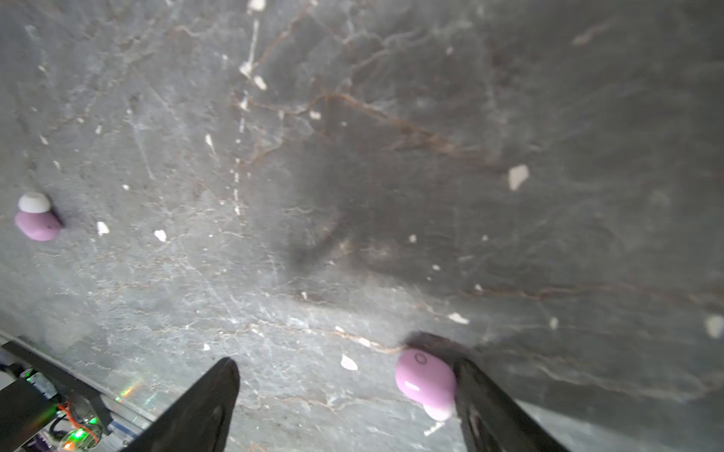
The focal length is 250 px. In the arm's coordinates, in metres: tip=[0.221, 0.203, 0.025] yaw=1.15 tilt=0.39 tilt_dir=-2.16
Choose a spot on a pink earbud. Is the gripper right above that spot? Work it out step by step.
Pink earbud: pixel (423, 374)
Going straight down, the gripper lands at: (358, 337)
Gap right in the picture ≈ 0.028 m
Gap up in the picture ≈ 0.001 m
Picture right, in the arm's axes = (cos(yaw), sin(yaw)) = (cos(1.15), sin(1.15)) = (0.408, 0.913)
Picture up, in the arm's axes = (-sin(yaw), cos(yaw)) = (-0.913, 0.408)
Move = gap right × picture right + gap up × picture up = 0.028 × (0.408, 0.913) + 0.001 × (-0.913, 0.408) = (0.011, 0.026) m
New position = tip + move = (0.221, 0.203) + (0.011, 0.026) = (0.232, 0.229) m
Distance to move = √(0.011² + 0.026²) = 0.028 m
Lined up (within 0.02 m)? 0.028 ≥ 0.02, so no
